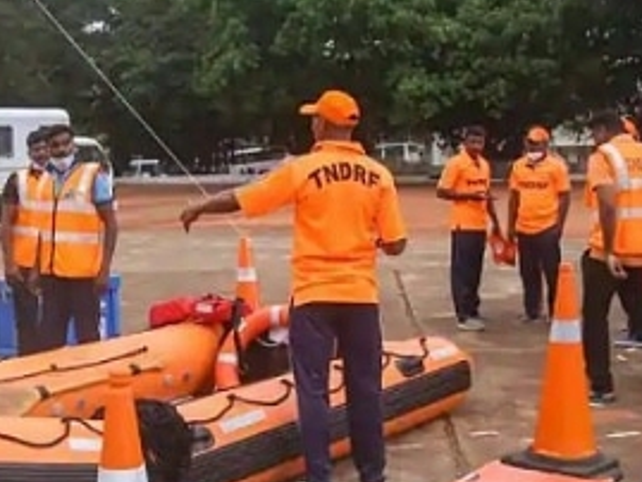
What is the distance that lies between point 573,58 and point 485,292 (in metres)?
20.3

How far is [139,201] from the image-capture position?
33.9 m

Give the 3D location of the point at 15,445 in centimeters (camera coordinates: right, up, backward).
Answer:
(-117, -79, -430)

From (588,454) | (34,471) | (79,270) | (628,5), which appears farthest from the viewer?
(628,5)

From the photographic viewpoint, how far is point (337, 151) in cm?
499

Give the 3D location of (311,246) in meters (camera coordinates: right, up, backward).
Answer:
(-0.05, -0.02, -4.96)

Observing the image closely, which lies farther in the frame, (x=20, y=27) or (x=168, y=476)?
(x=20, y=27)

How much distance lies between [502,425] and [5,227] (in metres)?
3.23

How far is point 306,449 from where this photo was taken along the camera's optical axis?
5056 mm

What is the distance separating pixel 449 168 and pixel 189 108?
35.3 m

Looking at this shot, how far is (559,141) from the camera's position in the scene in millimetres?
54196

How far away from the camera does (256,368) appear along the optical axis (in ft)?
21.8

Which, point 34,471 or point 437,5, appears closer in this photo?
point 34,471

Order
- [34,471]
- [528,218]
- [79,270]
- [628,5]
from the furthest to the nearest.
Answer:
[628,5], [528,218], [79,270], [34,471]

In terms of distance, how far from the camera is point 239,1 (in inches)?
1385

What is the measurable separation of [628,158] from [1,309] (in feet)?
14.0

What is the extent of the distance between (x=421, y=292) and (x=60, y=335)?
19.5 feet

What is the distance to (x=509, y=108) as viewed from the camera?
108 feet

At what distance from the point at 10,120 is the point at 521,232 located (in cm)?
1390

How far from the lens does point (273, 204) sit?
4887mm

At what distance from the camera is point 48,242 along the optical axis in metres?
6.72

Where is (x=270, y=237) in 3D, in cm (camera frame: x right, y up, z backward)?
(-83, 6, -1874)

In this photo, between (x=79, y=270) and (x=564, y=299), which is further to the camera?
(x=79, y=270)
